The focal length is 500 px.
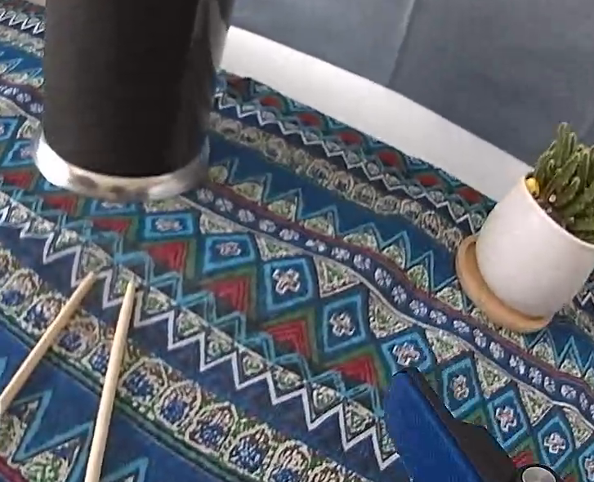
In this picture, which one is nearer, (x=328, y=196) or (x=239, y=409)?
(x=239, y=409)

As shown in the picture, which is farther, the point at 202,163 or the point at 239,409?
the point at 202,163

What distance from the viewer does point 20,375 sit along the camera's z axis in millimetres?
175

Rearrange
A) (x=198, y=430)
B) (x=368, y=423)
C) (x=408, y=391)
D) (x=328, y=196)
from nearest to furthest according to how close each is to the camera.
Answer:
(x=408, y=391) → (x=198, y=430) → (x=368, y=423) → (x=328, y=196)

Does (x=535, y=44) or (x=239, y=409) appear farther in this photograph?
(x=535, y=44)

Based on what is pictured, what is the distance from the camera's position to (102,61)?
0.23m

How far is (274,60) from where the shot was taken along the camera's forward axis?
1.692 feet

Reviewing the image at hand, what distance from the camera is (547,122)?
0.44 m

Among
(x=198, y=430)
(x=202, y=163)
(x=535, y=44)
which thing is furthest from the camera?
(x=535, y=44)

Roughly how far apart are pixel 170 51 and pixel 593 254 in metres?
0.26

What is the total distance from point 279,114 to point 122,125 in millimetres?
169

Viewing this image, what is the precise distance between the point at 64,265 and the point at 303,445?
0.465 ft

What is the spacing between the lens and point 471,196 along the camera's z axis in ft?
1.28

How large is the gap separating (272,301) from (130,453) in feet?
0.35

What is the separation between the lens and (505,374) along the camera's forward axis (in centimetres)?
27.1

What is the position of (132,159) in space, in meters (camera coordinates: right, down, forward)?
(-0.091, -0.046, 0.269)

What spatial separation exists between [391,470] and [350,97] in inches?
15.27

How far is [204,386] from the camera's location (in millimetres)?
208

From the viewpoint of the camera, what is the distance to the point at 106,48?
22.3cm

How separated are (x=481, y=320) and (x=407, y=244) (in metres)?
0.07

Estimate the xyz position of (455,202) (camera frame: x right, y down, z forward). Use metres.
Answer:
(0.124, -0.029, 0.377)

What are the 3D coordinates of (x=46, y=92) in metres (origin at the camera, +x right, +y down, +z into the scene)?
(-0.141, -0.087, 0.256)

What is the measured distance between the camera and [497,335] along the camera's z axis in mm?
292
